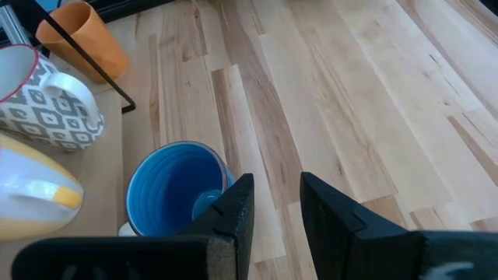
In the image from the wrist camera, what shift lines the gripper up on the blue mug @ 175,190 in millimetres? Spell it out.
Left: ninety-three millimetres, down: eighty-six millimetres
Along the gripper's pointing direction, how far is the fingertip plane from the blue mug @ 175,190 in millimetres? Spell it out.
One hundred thirty-one millimetres
